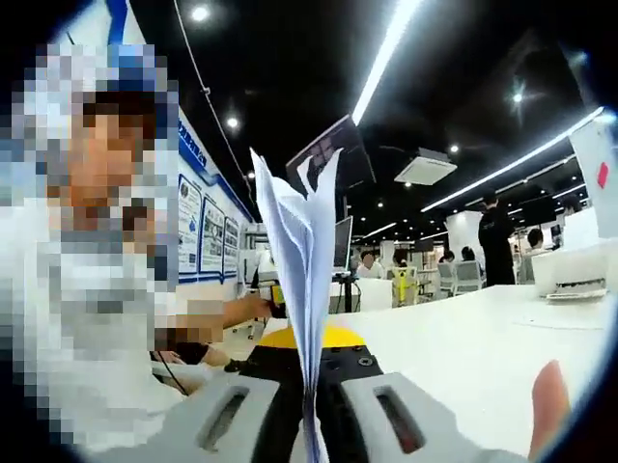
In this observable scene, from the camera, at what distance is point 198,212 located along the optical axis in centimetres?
252.5

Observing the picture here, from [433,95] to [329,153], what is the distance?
7.155 ft

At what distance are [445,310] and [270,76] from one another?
264.1 cm

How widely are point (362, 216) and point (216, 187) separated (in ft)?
12.032

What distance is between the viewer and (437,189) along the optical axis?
13.383 feet

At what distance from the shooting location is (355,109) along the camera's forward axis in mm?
1872

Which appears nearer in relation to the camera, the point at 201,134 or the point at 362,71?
the point at 362,71

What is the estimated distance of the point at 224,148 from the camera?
119.73 inches

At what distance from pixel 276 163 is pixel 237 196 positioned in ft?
4.248

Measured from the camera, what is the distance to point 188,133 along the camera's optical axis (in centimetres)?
202.6

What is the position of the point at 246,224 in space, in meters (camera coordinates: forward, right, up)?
(5.185, -1.669, 0.261)

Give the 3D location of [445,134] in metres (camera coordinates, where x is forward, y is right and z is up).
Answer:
(2.405, 2.156, 1.586)

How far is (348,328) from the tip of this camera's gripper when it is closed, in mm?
426

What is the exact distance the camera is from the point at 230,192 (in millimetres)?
3866

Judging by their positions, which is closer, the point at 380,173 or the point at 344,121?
the point at 344,121

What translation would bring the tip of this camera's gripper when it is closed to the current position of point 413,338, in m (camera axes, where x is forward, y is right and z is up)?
(0.235, 0.218, -0.174)

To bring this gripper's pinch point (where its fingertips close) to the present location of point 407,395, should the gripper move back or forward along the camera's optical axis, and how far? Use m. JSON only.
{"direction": "back", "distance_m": 0.084}

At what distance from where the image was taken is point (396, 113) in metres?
2.243

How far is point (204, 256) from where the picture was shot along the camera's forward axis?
2.718 meters

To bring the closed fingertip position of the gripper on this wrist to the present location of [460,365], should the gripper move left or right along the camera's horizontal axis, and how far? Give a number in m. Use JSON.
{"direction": "right", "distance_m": 0.218}

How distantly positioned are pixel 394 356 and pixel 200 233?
2.867m

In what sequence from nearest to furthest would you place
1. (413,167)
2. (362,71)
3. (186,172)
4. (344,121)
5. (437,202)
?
(344,121), (362,71), (186,172), (413,167), (437,202)

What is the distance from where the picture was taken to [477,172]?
10.091 feet

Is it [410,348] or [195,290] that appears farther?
[195,290]

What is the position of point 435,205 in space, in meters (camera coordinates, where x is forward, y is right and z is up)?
(4.654, 3.341, 0.755)

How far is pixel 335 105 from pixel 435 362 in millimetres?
2796

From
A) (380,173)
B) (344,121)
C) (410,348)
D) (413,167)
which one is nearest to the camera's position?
(410,348)
